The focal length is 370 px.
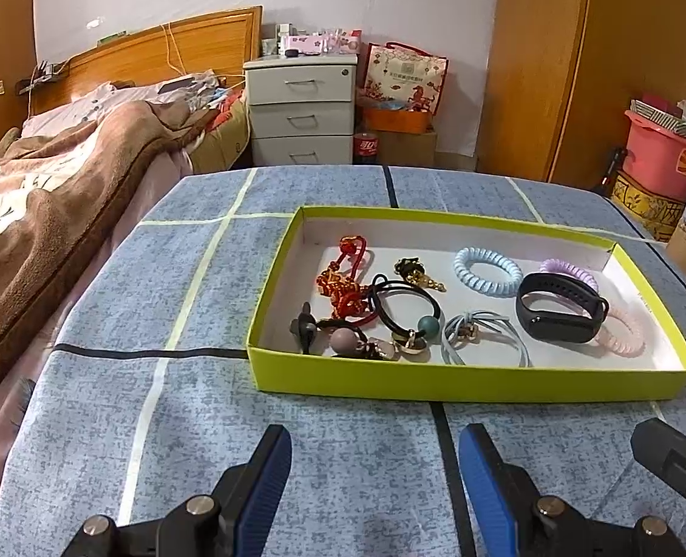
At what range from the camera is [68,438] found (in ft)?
0.507

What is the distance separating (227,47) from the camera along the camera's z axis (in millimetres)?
1402

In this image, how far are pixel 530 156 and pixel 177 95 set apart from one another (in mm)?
1314

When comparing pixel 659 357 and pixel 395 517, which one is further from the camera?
pixel 659 357

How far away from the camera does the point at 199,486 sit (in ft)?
0.475

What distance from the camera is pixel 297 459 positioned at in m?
0.157

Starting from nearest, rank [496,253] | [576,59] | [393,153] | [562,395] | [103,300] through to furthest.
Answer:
[562,395] < [103,300] < [496,253] < [576,59] < [393,153]

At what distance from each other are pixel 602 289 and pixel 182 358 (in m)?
0.323

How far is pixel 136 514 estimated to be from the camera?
0.421 ft

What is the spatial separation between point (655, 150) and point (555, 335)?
0.997m

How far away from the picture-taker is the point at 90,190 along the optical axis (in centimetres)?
60.1

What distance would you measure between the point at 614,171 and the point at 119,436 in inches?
51.04

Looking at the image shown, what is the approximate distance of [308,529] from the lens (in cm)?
13.2

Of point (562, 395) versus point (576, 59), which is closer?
point (562, 395)

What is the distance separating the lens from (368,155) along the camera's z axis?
1.527 m

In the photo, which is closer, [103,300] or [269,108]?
[103,300]

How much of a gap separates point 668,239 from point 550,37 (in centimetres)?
74.8

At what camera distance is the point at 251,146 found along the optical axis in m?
1.347

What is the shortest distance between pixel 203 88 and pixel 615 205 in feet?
4.868

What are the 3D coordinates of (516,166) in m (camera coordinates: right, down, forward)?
(0.626, -0.436, 1.239)

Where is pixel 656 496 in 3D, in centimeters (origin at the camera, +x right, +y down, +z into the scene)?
(17.1, 11.2, 12.3)

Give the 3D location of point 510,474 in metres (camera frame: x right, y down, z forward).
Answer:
(0.042, 0.049, 0.078)

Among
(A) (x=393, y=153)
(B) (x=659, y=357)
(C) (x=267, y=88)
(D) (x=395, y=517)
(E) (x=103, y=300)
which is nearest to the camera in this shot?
(D) (x=395, y=517)
